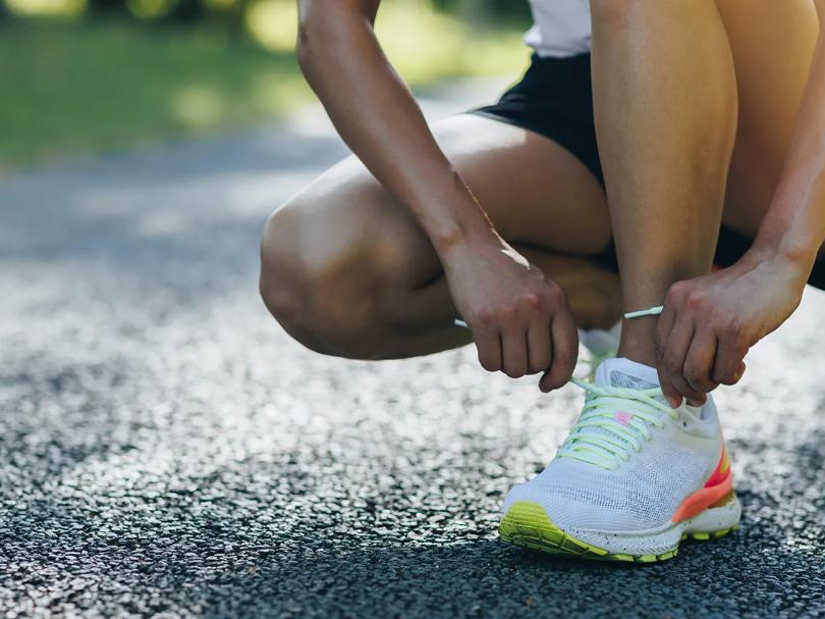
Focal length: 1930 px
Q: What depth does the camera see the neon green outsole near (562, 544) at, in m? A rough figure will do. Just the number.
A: 1.4
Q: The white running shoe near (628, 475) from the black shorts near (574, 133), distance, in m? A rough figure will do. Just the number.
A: 0.3
